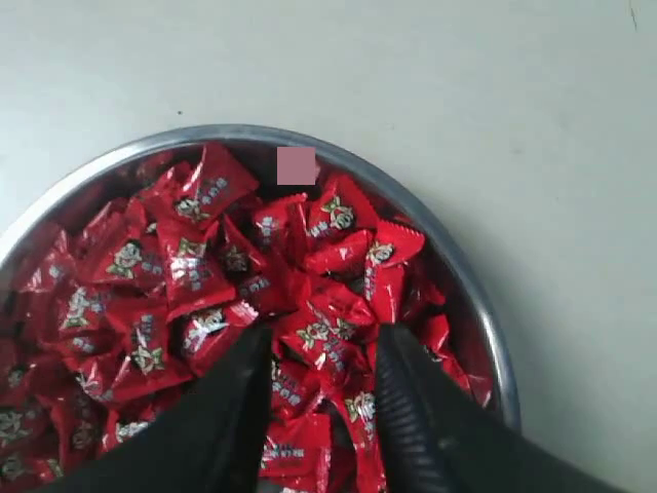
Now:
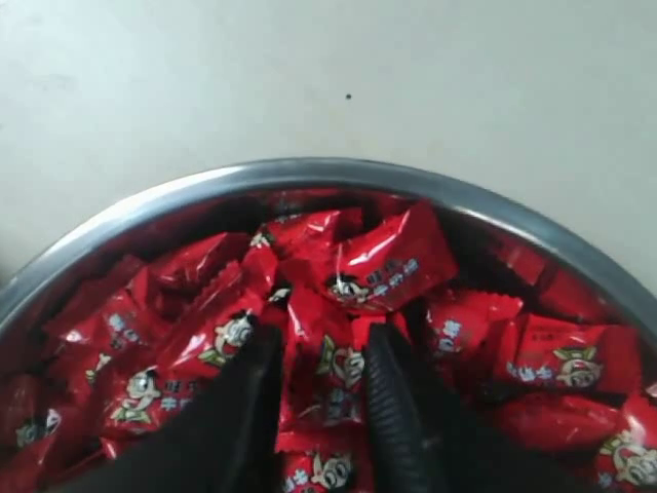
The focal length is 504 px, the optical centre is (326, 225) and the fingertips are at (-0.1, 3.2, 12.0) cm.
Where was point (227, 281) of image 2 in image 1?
[115, 224]
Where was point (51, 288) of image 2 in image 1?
[9, 264]
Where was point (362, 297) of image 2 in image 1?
[196, 207]
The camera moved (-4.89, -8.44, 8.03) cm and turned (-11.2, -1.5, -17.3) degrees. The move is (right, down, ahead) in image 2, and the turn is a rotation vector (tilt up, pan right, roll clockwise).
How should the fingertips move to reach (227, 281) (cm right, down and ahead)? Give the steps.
Same point in image 1: (115, 224)
Lens distortion: small
Corrected for the turn = (115, 224) rotated by (11.2, 1.5, 17.3) degrees = (149, 63)
Parallax in y = 63 - 281 = -218 px
Pixels from centre = 63 - 225 = -162 px
Depth = (focal length · move down - pixels from centre · move ahead) / parallax = (504 · (-8.44) - (-162) · 8.03) / (-218) = (-4253.76 - (-1300.86)) / (-218) = -2952.9 / (-218) = 13.5 cm
Right of the camera = (x - centre x) · depth / focal length = (227 - 326) · 13.5 / 504 = -2.7 cm
Down from the camera = (y - centre y) · depth / focal length = (281 - 225) · 13.5 / 504 = 1.5 cm
Offset = (right, down, depth) - fingertips = (-2.7, 1.5, 13.5) - (-0.1, 3.2, 12.0) = (-2.6, -1.7, 1.5) cm
Would the fingertips close on that exact spot? no
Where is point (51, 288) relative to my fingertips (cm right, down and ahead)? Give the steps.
Same point in image 1: (9, 264)
Lens distortion: small
Corrected for the turn = (9, 264) rotated by (11.2, 1.5, 17.3) degrees = (38, 72)
Parallax in y = 72 - 288 = -216 px
Pixels from centre = 72 - 225 = -153 px
Depth = (focal length · move down - pixels from centre · move ahead) / parallax = (504 · (-8.44) - (-153) · 8.03) / (-216) = (-4253.76 - (-1228.59)) / (-216) = -3025.17 / (-216) = 14.0 cm
Right of the camera = (x - centre x) · depth / focal length = (51 - 326) · 14.0 / 504 = -7.6 cm
Down from the camera = (y - centre y) · depth / focal length = (288 - 225) · 14.0 / 504 = 1.8 cm
Offset = (right, down, depth) - fingertips = (-7.6, 1.8, 14.0) - (-0.1, 3.2, 12.0) = (-7.5, -1.4, 2.0) cm
Would the fingertips close on that exact spot? no
